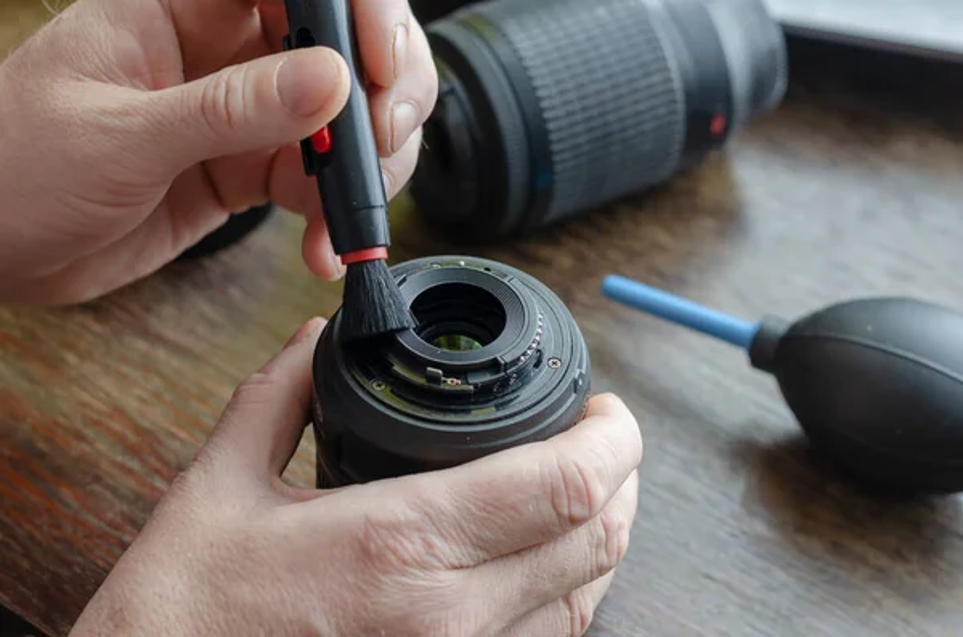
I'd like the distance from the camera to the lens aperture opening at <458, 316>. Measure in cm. ~33.8 centimeters
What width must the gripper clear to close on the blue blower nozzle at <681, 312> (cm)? ~0.7 centimeters
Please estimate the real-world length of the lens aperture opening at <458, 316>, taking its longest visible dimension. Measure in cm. ~2.2 centimeters
